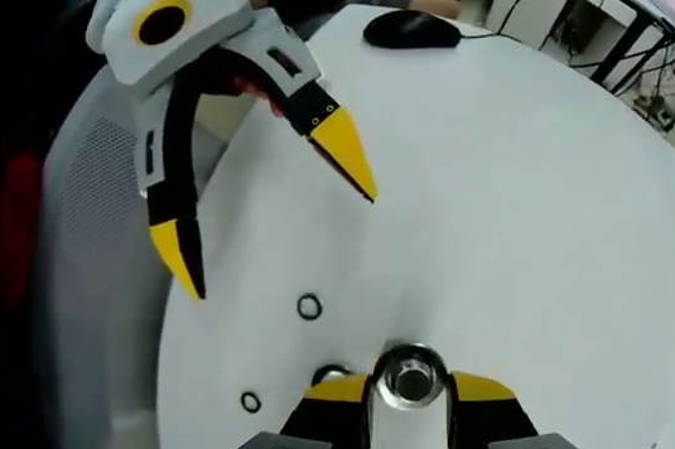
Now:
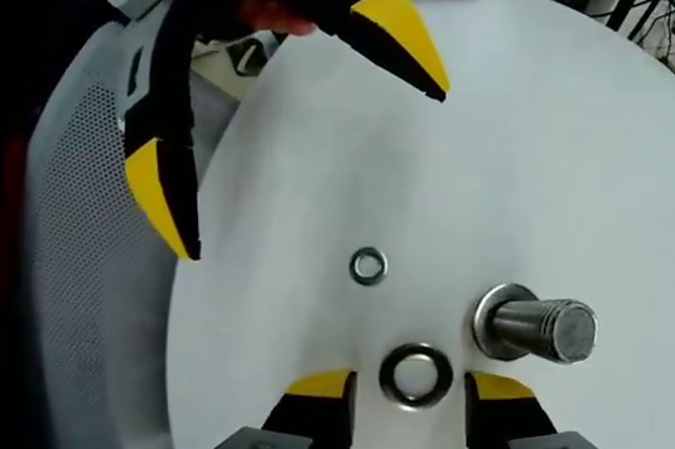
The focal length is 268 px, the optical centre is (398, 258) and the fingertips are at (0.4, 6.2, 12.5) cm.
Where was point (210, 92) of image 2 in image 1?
[204, 136]
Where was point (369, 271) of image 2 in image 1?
[309, 311]
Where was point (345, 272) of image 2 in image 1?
[294, 308]
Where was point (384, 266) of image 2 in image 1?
[321, 309]
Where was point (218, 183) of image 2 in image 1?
[209, 218]
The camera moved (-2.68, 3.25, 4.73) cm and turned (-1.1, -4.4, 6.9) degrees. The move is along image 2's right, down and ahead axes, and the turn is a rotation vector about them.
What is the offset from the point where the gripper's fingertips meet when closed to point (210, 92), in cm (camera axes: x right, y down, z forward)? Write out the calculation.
Match in image 1: (204, 136)
Lens distortion: too large to triangulate
Depth by eye ≈ 13.8 cm
Right of the camera ≈ -14.6 cm
Down from the camera ≈ -12.8 cm
Offset = (right, down, depth) - fingertips = (-14.6, -12.8, 13.8) - (0.4, 6.2, 12.5) = (-15.0, -19.0, 1.3) cm
Between the fingers? no
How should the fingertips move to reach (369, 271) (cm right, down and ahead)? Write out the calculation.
Match in image 1: (309, 311)
Lens distortion: too large to triangulate
Depth by eye ≈ 13.1 cm
Right of the camera = (x - centre x) * depth / focal length = (369 - 398) * 13.1 / 268 = -1.4 cm
Down from the camera = (y - centre y) * depth / focal length = (271 - 258) * 13.1 / 268 = 0.6 cm
Offset = (right, down, depth) - fingertips = (-1.4, 0.6, 13.1) - (0.4, 6.2, 12.5) = (-1.8, -5.6, 0.6) cm
Between the fingers? no
